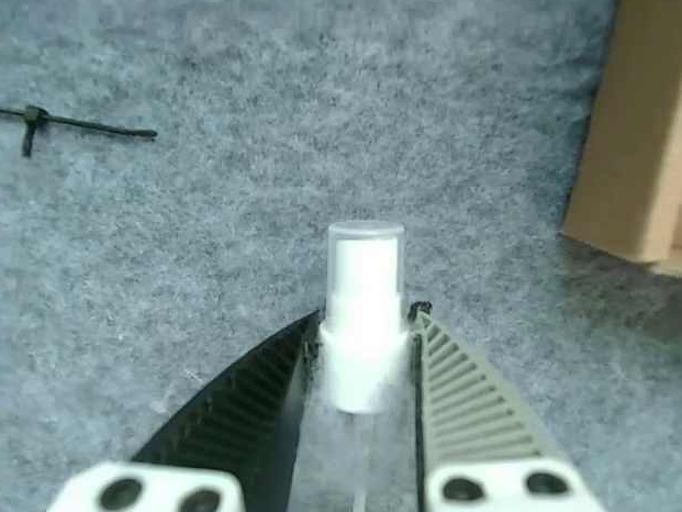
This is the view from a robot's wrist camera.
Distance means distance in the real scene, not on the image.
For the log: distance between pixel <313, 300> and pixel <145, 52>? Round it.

0.08 metres

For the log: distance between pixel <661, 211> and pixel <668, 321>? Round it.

0.06 metres

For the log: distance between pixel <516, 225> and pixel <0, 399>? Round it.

0.17 metres

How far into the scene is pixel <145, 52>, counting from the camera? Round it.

0.14 metres

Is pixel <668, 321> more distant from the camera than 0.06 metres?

yes

